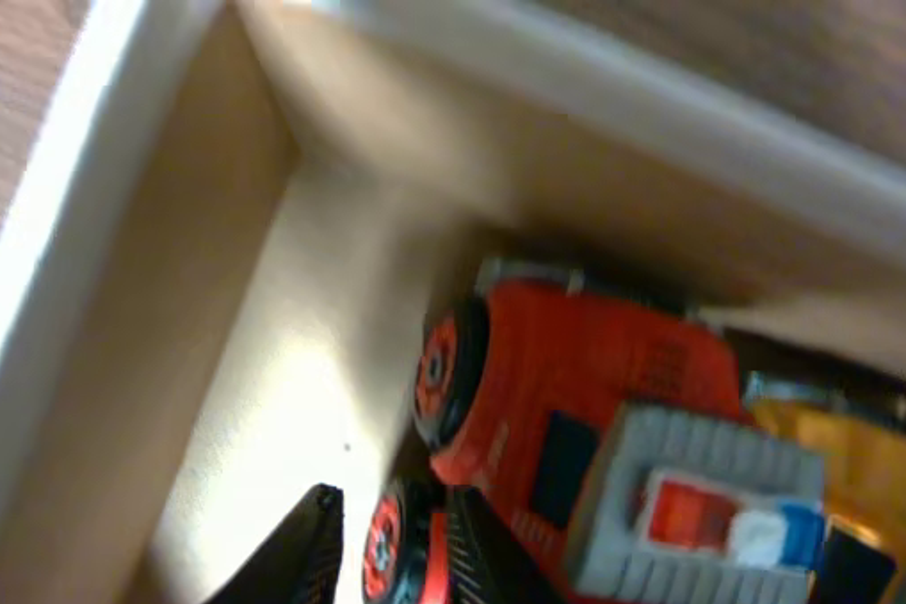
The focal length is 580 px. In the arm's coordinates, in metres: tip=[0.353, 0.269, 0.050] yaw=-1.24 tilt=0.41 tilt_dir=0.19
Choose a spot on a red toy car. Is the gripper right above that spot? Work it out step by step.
Red toy car: at (549, 348)
Where the gripper would land: (378, 444)
Offset right in the picture ~ 0.029 m
Offset up in the picture ~ 0.029 m
Picture right, in the arm's axes = (cos(yaw), sin(yaw)) = (cos(-1.24), sin(-1.24)) = (0.325, -0.946)
Picture up, in the arm's axes = (-sin(yaw), cos(yaw)) = (0.946, 0.325)
Move = offset right * picture right + offset up * picture up = 0.029 * (0.325, -0.946) + 0.029 * (0.946, 0.325) = (0.037, -0.018) m
Goal = tip + move = (0.353, 0.269) + (0.037, -0.018) = (0.390, 0.251) m
Length of the move = sqrt(0.037**2 + (-0.018)**2) = 0.041 m
Lined up (within 0.02 m)? 0.041 >= 0.02, so no
